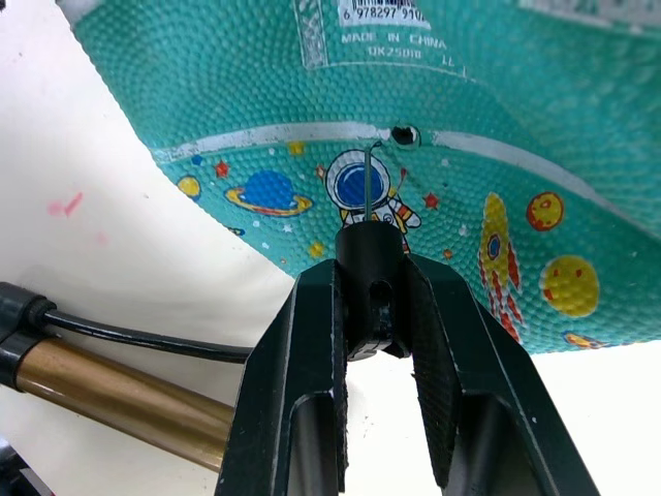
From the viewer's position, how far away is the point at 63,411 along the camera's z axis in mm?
220

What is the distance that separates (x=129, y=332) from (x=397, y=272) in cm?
15.9

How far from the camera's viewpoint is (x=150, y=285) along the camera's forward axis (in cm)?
21.0

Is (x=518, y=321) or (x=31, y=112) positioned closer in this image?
(x=518, y=321)

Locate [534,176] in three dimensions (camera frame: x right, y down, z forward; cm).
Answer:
(4.6, -1.5, 9.1)

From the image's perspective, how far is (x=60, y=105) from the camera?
0.211 meters

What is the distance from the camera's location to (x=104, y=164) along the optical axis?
8.29 inches

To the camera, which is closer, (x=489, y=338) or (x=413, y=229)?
(x=489, y=338)

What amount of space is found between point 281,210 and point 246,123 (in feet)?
0.087

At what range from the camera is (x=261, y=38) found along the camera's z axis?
0.099 m

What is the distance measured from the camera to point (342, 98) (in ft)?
0.360

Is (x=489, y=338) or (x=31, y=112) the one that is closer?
(x=489, y=338)

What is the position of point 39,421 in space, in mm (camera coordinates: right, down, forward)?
(-164, 99, 221)

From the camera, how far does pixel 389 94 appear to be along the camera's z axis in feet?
0.347

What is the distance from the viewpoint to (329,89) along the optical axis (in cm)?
10.9

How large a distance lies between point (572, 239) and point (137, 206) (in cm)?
19.8

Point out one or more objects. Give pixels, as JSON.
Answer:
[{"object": "needle", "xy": [367, 185]}]

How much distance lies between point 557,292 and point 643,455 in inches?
5.97
